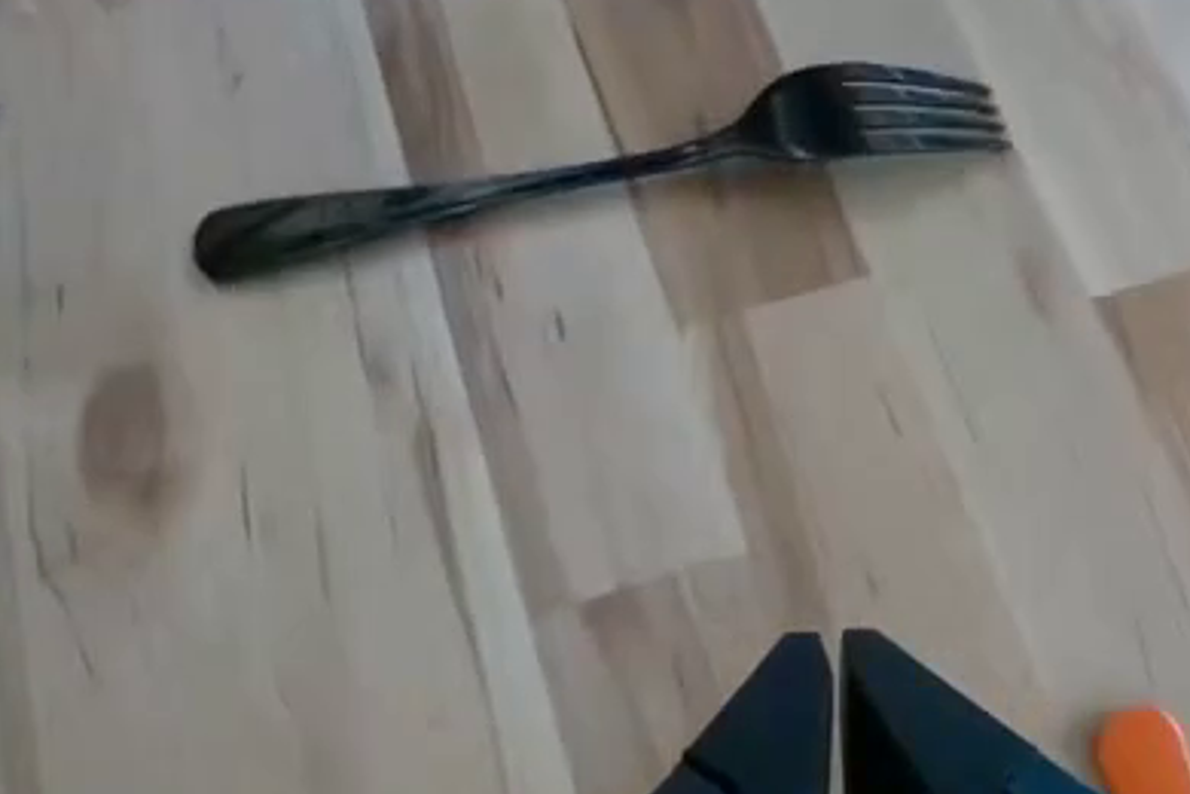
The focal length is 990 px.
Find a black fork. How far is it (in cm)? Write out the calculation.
Location: (599, 163)
Edge pixels: (197, 230), (988, 94)
Size in pixels = sqrt((988 - 197)^2 + (230 - 94)^2) = 803 px
True size ≈ 17.7 cm
Distance = focal length * true size / size in pixels = 990 * 17.7 / 803 = 21.8 cm
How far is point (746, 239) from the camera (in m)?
0.214
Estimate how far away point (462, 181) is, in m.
0.214
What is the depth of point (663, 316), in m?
0.208
